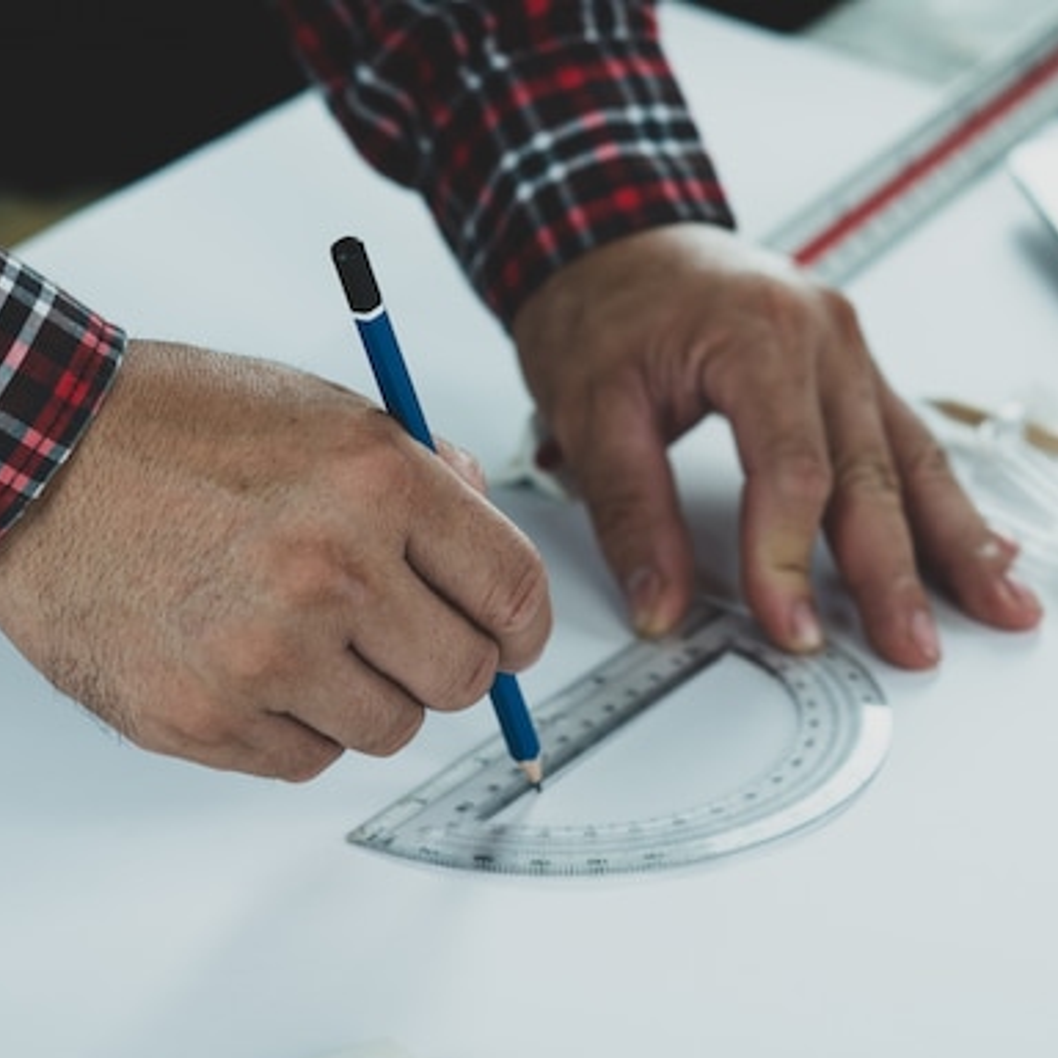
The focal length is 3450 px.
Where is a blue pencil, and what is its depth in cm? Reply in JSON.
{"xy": [420, 431], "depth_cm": 88.4}
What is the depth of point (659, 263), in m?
1.074
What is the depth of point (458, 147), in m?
1.139
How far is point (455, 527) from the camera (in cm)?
87.3
